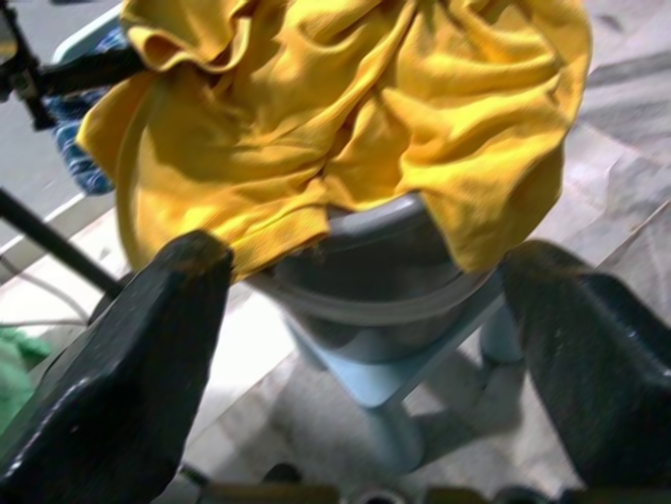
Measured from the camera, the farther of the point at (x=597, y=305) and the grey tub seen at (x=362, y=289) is the grey tub seen at (x=362, y=289).
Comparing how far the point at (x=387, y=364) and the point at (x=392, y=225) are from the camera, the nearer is the point at (x=392, y=225).
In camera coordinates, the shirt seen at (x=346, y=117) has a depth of 0.243m.
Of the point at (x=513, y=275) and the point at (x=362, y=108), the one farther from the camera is the point at (x=362, y=108).
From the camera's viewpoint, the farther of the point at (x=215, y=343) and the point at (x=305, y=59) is the point at (x=305, y=59).
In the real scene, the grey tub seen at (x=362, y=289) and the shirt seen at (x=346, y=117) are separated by 0.103m, point to point.
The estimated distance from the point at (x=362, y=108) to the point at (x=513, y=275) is 0.170m.
